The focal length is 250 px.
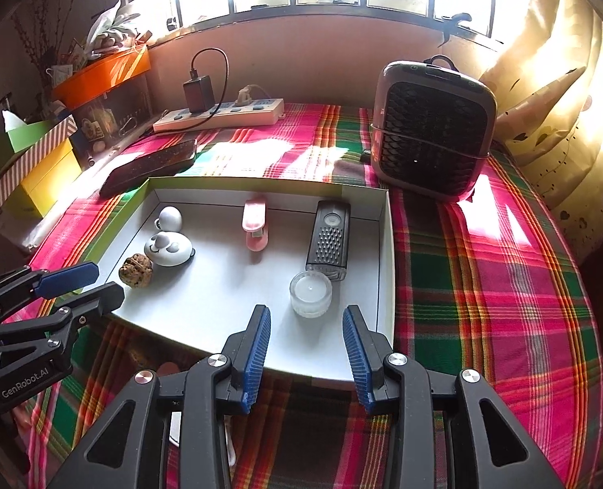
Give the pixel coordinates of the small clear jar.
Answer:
(310, 293)

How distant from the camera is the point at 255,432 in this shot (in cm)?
11.5

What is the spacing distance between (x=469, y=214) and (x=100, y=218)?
44.6 centimetres

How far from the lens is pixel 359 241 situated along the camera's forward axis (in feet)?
0.661

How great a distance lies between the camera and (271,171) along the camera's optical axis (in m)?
0.276

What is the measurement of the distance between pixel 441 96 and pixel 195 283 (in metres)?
0.254

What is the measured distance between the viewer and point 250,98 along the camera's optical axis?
394 millimetres

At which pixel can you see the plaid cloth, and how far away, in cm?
(489, 281), 17.1 cm

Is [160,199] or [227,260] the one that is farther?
[160,199]

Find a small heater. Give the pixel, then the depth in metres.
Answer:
(430, 129), 0.184 metres

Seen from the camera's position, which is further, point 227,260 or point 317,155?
point 317,155

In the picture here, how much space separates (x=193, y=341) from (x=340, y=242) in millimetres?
124

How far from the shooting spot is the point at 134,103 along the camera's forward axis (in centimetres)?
44.8

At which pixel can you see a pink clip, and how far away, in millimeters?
(254, 223), 186 millimeters

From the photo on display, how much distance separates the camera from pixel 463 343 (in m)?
0.140

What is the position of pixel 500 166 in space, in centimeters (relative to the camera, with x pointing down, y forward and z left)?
(-13.2, 30.4, -32.8)

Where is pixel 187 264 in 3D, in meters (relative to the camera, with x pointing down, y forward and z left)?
(0.016, 0.195, 0.095)

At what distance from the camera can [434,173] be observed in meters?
0.208

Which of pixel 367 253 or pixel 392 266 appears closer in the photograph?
pixel 392 266

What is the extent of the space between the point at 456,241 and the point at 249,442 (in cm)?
22.8

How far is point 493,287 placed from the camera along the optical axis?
0.167 metres

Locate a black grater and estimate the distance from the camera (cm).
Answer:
(329,238), 17.7 cm
